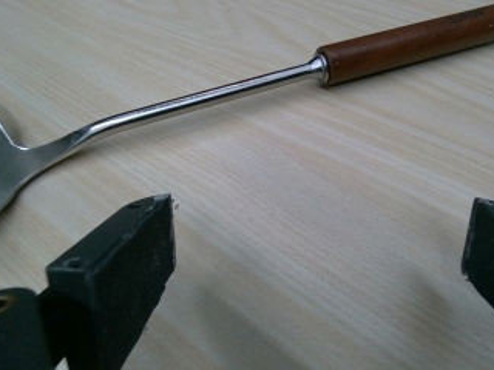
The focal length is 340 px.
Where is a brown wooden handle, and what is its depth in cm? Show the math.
Position in the image: (358, 57)
Edge pixels: (426, 22), (434, 56)
Apparent size = √((434 - 426)² + (56 - 22)²) = 35 px
Physical size ≈ 1.7 cm
Distance = focal length × physical size / apparent size = 340 × 1.7 / 35 = 16.5 cm
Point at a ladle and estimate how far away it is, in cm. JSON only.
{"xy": [0, 165], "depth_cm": 13.4}
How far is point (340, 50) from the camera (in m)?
0.15
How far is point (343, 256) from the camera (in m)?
0.12
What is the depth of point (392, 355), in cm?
9.9
